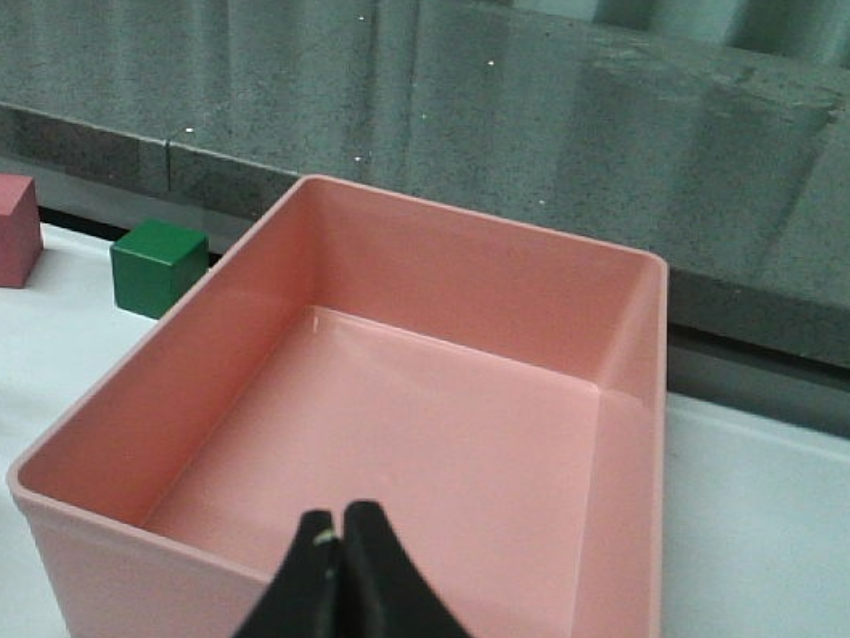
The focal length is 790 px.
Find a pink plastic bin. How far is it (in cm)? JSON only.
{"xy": [449, 365], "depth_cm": 54.2}
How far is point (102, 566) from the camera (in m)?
0.304
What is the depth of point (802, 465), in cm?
50.2
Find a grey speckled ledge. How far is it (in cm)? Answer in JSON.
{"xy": [706, 156], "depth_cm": 66.3}
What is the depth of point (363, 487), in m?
0.444
